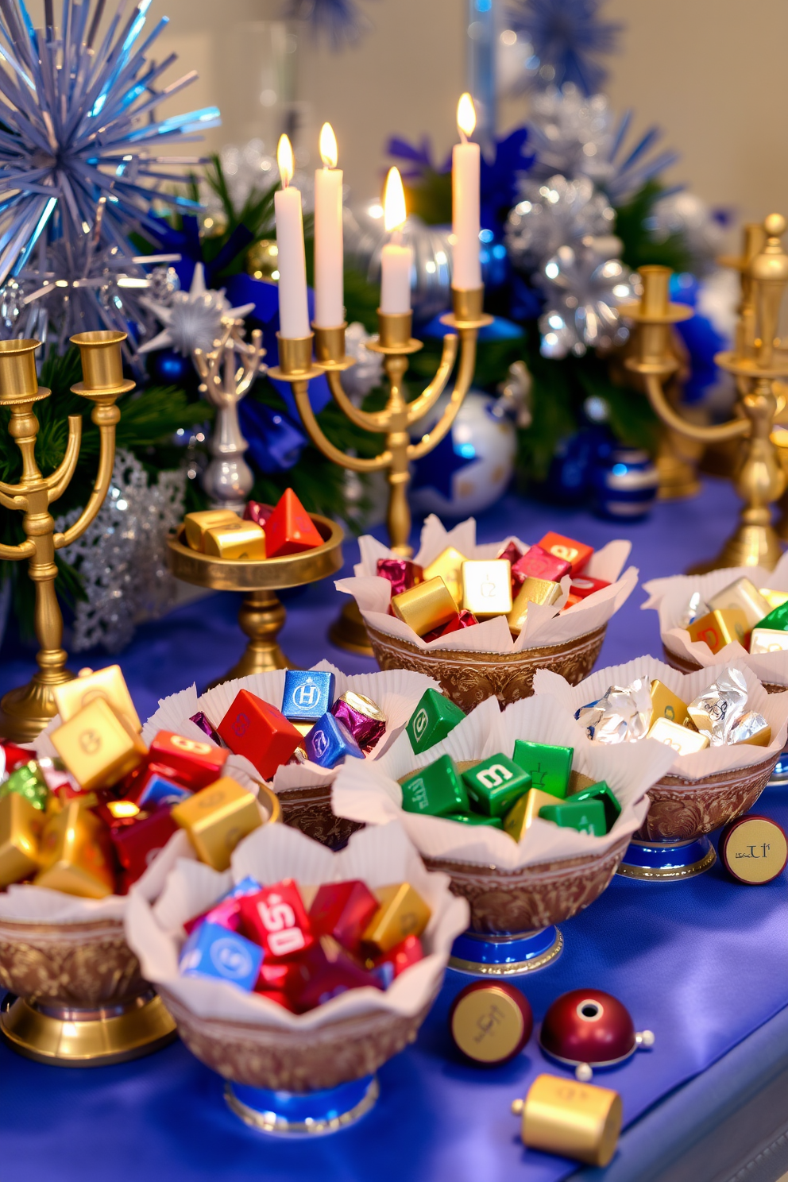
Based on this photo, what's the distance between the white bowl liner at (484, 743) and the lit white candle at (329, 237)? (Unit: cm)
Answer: about 40cm
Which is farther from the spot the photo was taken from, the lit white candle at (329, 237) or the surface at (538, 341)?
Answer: the surface at (538, 341)
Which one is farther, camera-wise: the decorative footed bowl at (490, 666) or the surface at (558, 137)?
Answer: the surface at (558, 137)
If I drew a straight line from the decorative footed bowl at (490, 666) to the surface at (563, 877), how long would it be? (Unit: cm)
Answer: about 20cm
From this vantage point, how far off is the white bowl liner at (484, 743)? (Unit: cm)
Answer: about 106cm
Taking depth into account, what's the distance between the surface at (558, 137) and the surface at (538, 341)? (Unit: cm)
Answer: about 18cm
